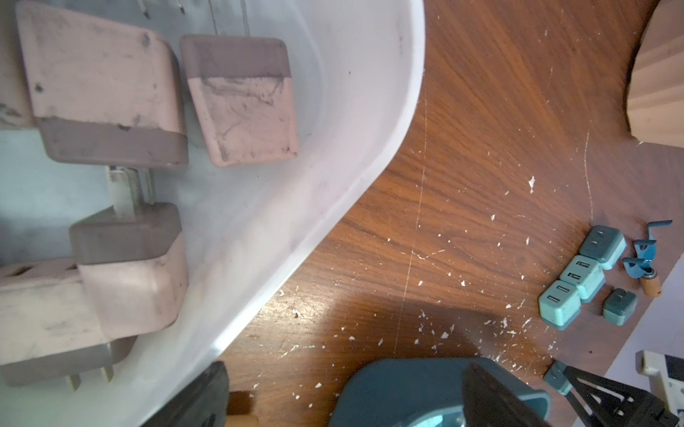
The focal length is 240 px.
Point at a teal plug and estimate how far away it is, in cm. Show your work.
Pixel: (583, 273)
Endpoints: (576, 287), (596, 260)
Size in pixels = √((596 - 576)² + (287 - 260)²) = 34 px
Actual size ≈ 4.0 cm
Depth = focal length · actual size / size in pixels = 240 · 4.0 / 34 = 28.2 cm
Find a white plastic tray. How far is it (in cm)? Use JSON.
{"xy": [260, 214], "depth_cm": 13.3}
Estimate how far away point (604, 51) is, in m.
0.220
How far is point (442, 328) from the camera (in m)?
0.248
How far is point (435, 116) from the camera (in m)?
0.171
